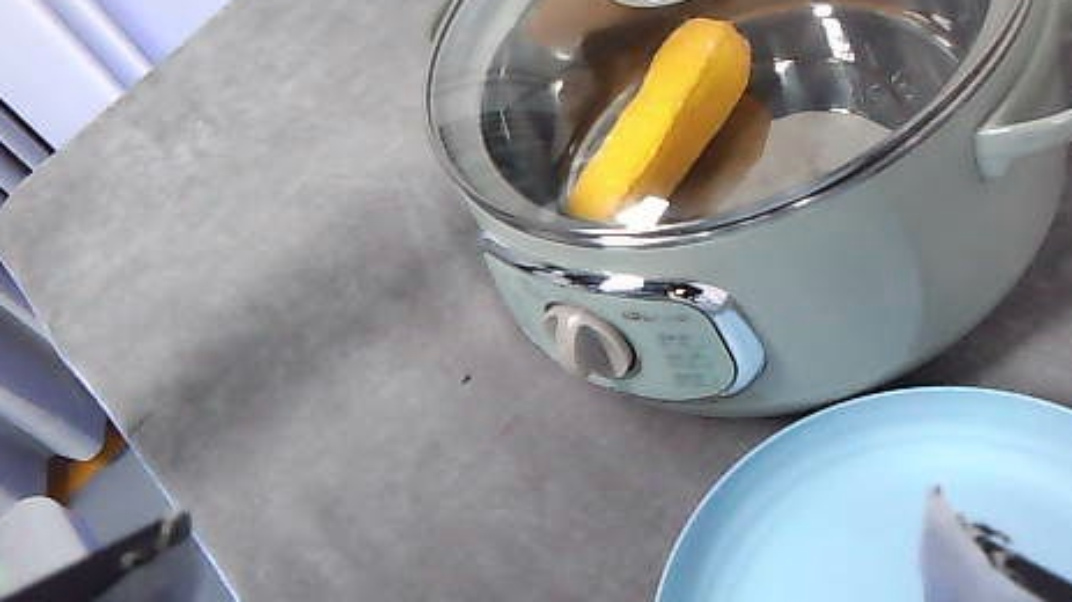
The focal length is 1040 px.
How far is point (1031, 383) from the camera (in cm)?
41.2
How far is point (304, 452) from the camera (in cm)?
54.1
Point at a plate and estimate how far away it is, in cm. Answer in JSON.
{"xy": [806, 573], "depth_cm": 39.7}
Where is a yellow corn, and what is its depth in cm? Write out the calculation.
Location: (698, 75)
Endpoints: (629, 105), (699, 149)
Apparent size = √((699 - 629)² + (149 - 105)²) = 83 px
Actual size ≈ 3.8 cm
Depth = focal length × actual size / apparent size = 1040 × 3.8 / 83 = 47.6 cm
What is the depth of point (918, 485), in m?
0.399
